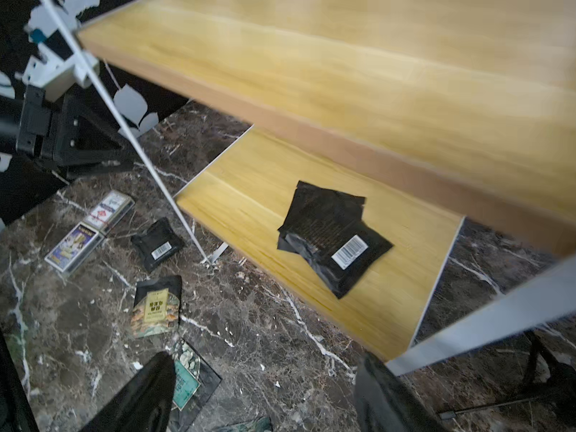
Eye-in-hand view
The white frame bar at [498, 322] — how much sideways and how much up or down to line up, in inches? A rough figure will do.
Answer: right: 3; up: 1
